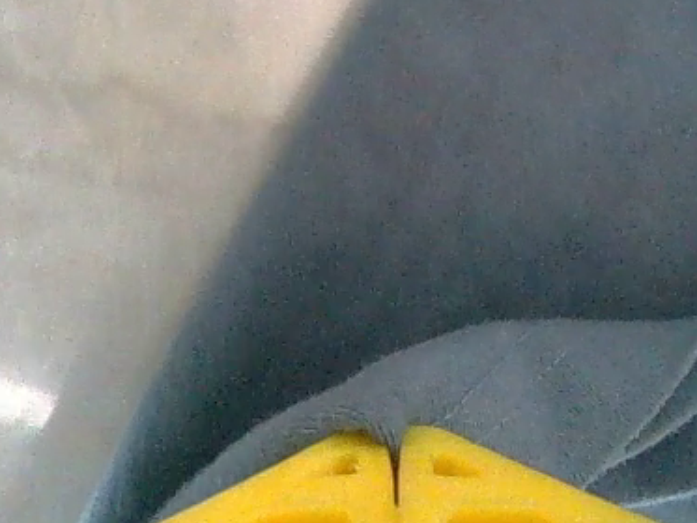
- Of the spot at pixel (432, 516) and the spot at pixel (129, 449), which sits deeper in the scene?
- The spot at pixel (129, 449).
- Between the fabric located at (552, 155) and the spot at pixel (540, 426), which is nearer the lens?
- The spot at pixel (540, 426).
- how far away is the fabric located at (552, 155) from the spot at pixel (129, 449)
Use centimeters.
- 10.2 cm.
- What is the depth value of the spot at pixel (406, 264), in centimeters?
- 14.9 cm.
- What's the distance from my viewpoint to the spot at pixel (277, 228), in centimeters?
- 13.9 cm.
